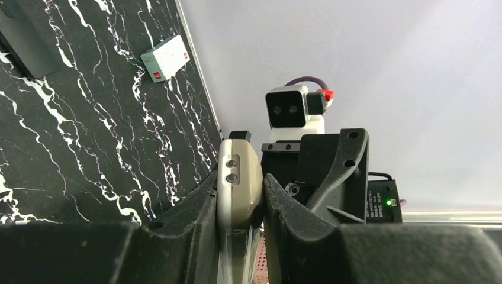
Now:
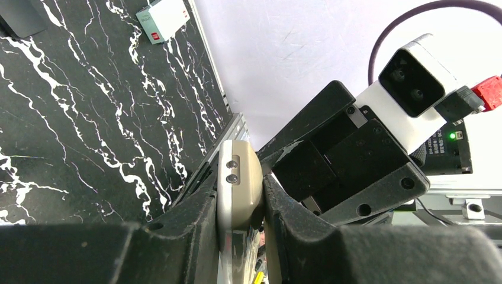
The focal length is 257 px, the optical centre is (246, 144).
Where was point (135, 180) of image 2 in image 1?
[131, 213]
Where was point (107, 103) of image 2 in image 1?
[109, 138]
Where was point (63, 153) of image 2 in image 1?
[63, 186]
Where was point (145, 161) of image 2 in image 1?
[142, 194]
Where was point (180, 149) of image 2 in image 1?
[176, 182]
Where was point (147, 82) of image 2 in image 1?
[148, 117]
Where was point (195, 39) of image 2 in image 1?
[193, 78]
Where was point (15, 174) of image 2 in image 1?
[15, 206]
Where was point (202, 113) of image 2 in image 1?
[199, 147]
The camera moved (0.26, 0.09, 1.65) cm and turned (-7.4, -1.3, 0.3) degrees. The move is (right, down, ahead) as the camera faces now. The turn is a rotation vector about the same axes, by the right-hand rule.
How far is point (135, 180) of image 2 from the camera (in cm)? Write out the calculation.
Same point in image 1: (131, 213)
Lens distortion: small
Corrected for the turn = (131, 213) rotated by (7.4, 1.3, -0.3) degrees = (141, 178)
Parallax in x = 141 − 135 = 6 px, too small to triangulate
Estimated depth ≈ 40.9 cm
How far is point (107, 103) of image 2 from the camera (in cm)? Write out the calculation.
Same point in image 1: (109, 138)
Lens distortion: small
Corrected for the turn = (109, 138) rotated by (7.4, 1.3, -0.3) degrees = (115, 105)
Parallax in x = 115 − 107 = 8 px, too small to triangulate
Estimated depth ≈ 37.0 cm
